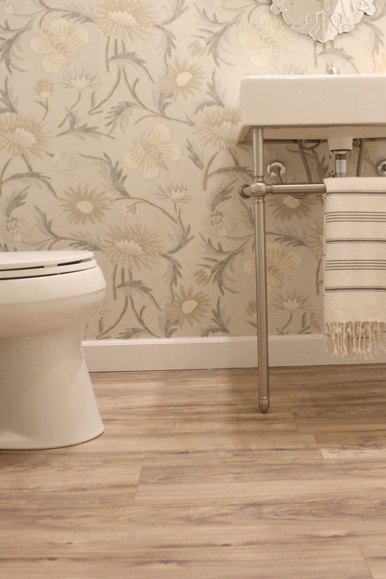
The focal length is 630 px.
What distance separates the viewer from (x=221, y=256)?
199cm

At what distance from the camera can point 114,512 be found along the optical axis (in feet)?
3.71

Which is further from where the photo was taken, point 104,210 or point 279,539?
point 104,210

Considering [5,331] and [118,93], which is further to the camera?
[118,93]

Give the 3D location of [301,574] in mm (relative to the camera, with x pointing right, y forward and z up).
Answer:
(156, 910, -412)

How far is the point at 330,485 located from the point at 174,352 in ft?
3.00

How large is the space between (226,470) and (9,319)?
546 mm

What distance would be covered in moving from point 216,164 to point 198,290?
1.31ft

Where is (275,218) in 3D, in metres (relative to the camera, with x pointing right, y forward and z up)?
(0.26, 1.98, 0.22)

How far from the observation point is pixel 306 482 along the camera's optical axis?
1.20 metres

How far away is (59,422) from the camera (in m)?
1.44

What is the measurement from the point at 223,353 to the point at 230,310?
14 centimetres

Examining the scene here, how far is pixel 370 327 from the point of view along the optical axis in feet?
5.03

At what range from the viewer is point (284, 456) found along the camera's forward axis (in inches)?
52.5

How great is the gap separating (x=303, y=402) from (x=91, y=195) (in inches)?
35.5

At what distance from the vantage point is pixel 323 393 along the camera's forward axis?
1.73m

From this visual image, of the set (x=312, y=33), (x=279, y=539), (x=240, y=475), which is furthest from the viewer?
(x=312, y=33)

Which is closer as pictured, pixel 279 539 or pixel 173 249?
pixel 279 539

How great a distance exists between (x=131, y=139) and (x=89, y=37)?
1.06ft

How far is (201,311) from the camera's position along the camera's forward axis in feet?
6.62

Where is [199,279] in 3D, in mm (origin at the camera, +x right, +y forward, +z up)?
(20, 2007, 33)

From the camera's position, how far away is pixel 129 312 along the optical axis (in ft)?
6.65

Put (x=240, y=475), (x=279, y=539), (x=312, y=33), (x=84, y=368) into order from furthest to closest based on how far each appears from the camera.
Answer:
1. (x=312, y=33)
2. (x=84, y=368)
3. (x=240, y=475)
4. (x=279, y=539)
